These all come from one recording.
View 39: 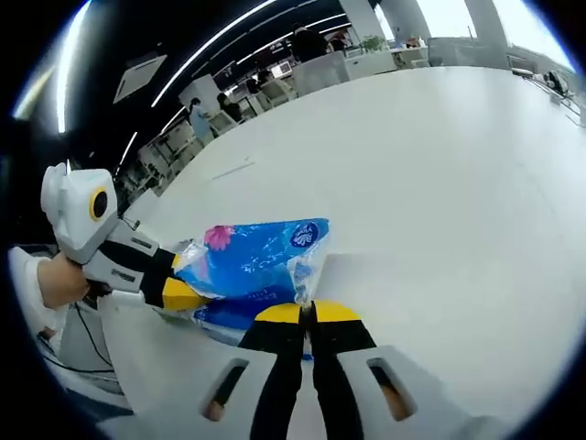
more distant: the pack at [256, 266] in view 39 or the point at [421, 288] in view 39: the pack at [256, 266] in view 39
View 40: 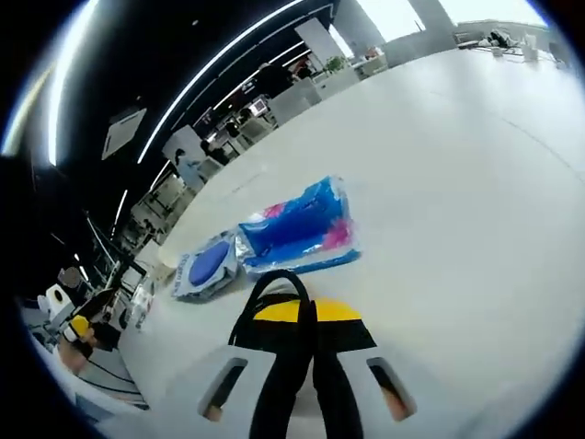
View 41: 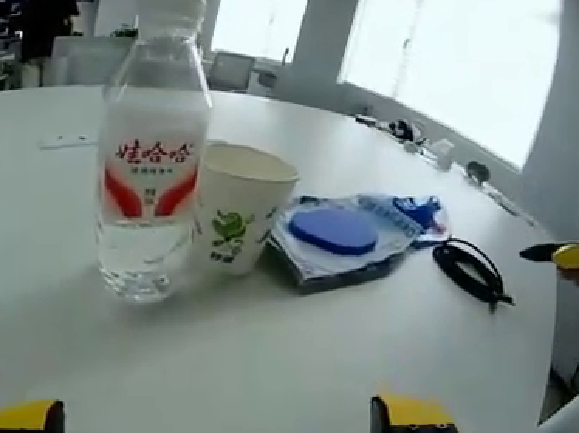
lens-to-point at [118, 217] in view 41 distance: 146 millimeters
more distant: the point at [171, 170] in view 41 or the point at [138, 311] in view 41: the point at [138, 311] in view 41
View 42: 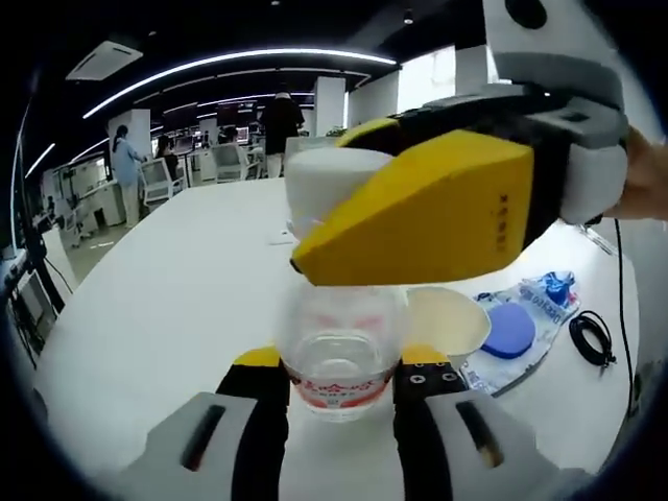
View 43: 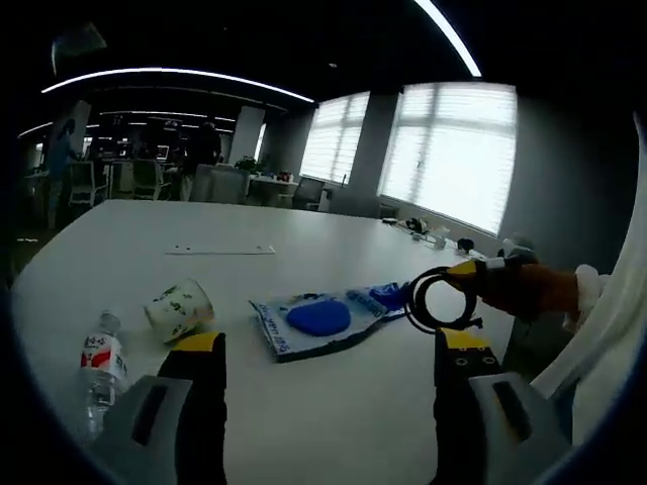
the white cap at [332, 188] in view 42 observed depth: 51 millimeters
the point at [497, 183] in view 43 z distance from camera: 1655 millimeters
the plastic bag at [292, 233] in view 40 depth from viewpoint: 196 millimeters
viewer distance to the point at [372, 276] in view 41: 297 millimeters
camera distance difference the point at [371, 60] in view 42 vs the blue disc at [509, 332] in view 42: 2991 millimeters
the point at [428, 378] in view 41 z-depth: 203 millimeters
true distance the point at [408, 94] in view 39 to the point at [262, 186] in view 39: 396 millimeters
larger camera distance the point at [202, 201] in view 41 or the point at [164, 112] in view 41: the point at [202, 201] in view 41
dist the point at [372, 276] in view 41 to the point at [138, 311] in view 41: 209 millimeters
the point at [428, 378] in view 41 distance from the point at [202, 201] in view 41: 203 millimeters
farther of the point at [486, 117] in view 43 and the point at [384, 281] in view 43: the point at [486, 117] in view 43
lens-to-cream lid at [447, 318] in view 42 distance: 140 millimeters
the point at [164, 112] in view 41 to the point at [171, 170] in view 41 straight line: 29 millimeters
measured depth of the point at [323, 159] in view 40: 314 millimeters
